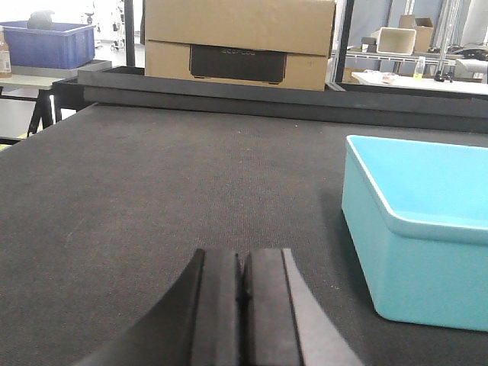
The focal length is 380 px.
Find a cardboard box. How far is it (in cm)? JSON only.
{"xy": [249, 42], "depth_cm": 95.3}
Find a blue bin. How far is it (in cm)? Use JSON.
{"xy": [415, 196], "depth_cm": 51.8}
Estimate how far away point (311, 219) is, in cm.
48.5
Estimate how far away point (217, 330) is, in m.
0.074
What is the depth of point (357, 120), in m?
0.991
